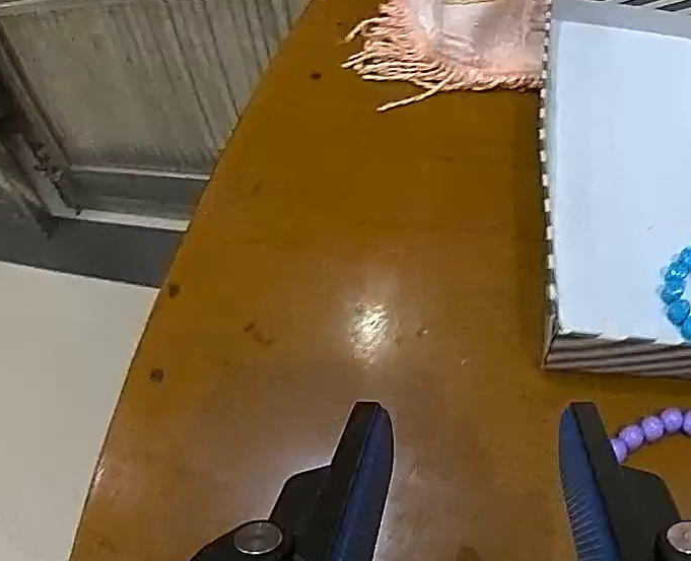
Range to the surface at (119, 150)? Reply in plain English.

From the viewpoint of this photo, the surface at (119, 150) is 48.3 inches away.

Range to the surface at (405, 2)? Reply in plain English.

From the viewpoint of this photo, the surface at (405, 2) is 14.3 inches away.

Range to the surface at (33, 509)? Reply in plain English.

From the viewpoint of this photo, the surface at (33, 509) is 42.4 inches away.

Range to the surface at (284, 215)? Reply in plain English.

From the viewpoint of this photo, the surface at (284, 215) is 11.7 inches away.

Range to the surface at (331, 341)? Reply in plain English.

From the viewpoint of this photo, the surface at (331, 341) is 10.2 inches away.

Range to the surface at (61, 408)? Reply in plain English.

From the viewpoint of this photo, the surface at (61, 408) is 46.6 inches away.

